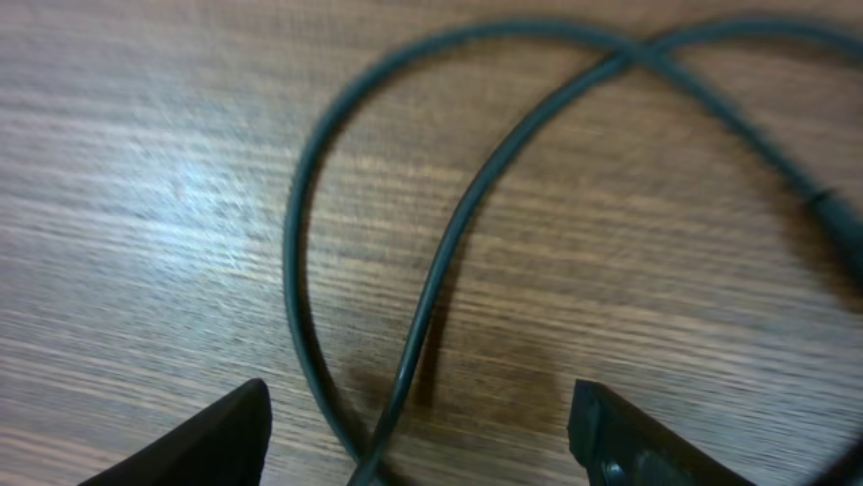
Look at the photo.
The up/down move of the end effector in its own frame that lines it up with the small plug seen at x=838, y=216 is 3.4 cm up.
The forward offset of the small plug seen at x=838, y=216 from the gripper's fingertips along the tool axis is 1 inch.
